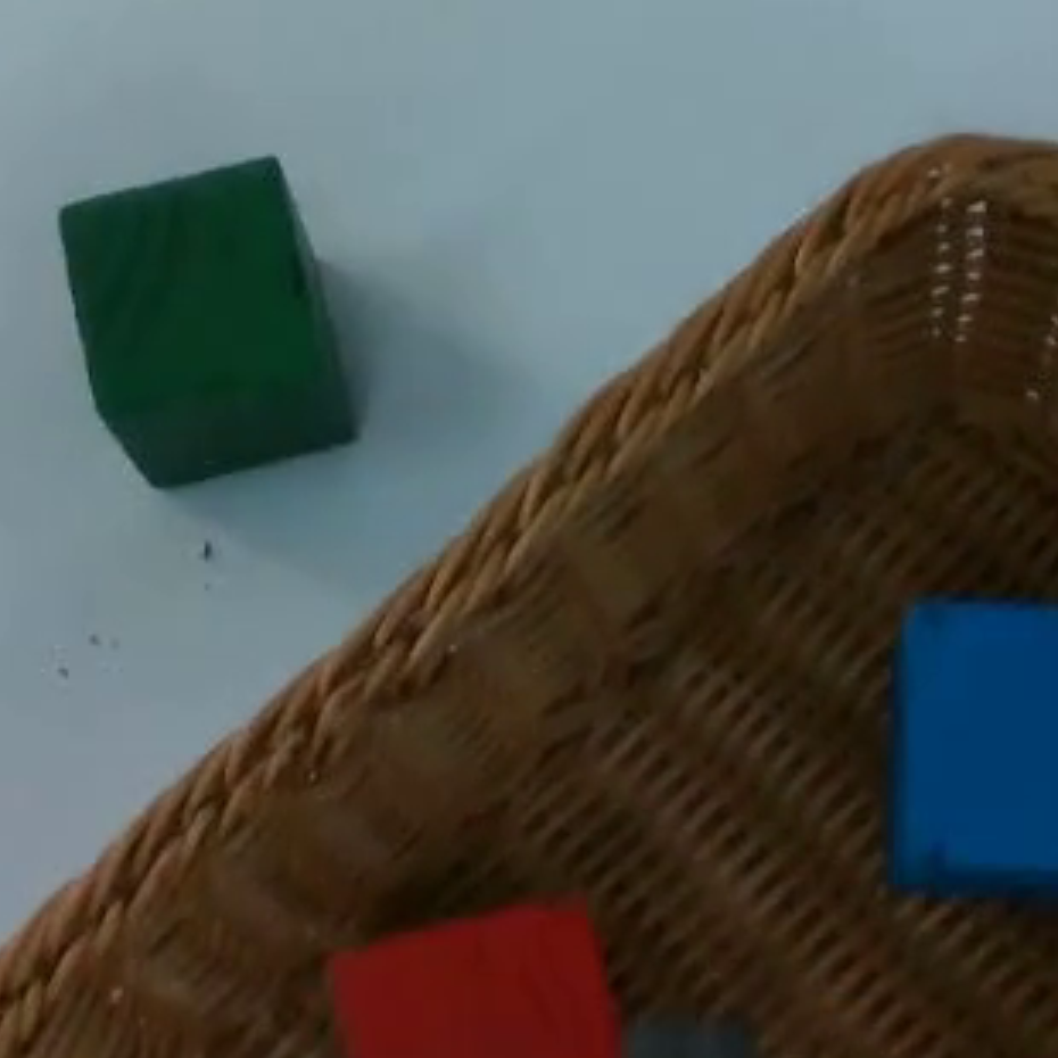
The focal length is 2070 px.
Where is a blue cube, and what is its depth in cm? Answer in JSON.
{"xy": [1035, 773], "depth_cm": 37.7}
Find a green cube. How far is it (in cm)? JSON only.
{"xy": [196, 281], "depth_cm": 43.0}
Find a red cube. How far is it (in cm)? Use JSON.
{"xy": [482, 1039], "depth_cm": 37.0}
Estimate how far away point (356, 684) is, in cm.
38.7
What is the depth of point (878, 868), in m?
0.430
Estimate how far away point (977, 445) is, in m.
0.450
